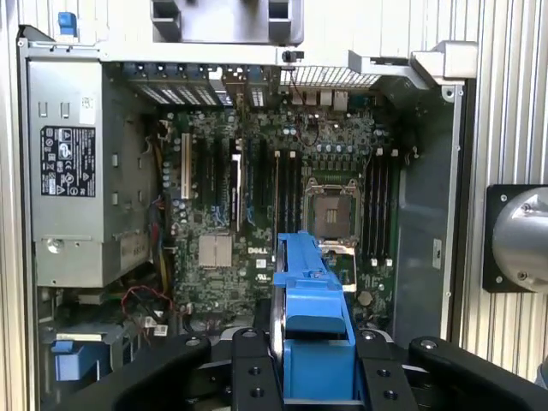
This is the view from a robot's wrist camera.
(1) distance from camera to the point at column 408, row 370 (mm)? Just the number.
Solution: 106
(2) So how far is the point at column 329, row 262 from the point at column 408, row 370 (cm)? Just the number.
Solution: 37.3
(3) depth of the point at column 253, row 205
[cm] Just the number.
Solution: 46.4
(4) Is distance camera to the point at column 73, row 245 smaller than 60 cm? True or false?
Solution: True.
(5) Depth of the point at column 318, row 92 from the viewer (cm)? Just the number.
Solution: 43.4
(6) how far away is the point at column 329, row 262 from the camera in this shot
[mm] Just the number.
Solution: 477
